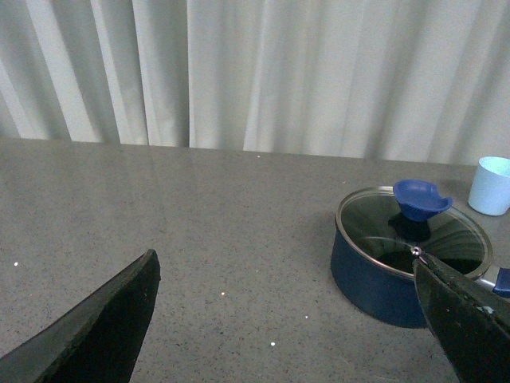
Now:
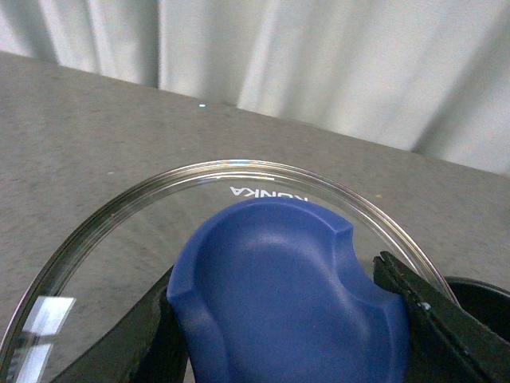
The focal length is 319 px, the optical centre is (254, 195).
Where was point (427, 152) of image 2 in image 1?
[374, 157]
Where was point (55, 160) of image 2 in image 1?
[139, 193]
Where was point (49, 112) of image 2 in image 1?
[124, 170]
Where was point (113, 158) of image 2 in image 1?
[173, 187]
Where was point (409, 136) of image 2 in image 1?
[359, 148]
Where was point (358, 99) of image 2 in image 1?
[320, 130]
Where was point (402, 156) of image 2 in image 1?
[358, 161]
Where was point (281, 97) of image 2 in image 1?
[271, 138]
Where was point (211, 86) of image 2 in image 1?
[224, 140]
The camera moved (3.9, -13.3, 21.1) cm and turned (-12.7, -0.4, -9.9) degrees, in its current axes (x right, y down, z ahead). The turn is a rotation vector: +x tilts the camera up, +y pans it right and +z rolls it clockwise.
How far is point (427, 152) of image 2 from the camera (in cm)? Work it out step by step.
Match in image 1: (374, 157)
Lens distortion: small
Without the rotation = (374, 157) rotated by (12.7, 0.4, 9.9) degrees = (393, 105)
Parallax in y = 105 - 152 = -47 px
Pixels from centre = 105 - 195 = -90 px
Depth = (focal length * move down - pixels from centre * move ahead) / parallax = (319 * (-13.3) - (-90) * 21.1) / (-47) = (-4242.7 - (-1899)) / (-47) = -2343.7 / (-47) = 49.9 cm
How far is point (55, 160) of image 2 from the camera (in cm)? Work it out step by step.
Match in image 1: (139, 193)
Lens distortion: small
Without the rotation = (139, 193) rotated by (12.7, 0.4, 9.9) degrees = (146, 101)
Parallax in x = 146 - 55 = 91 px
Pixels from centre = 146 - 254 = -108 px
Depth = (focal length * move right - pixels from centre * move ahead) / parallax = (319 * 3.9 - (-108) * 21.1) / 91 = (1244.1 - (-2278.8)) / 91 = 3522.9 / 91 = 38.7 cm
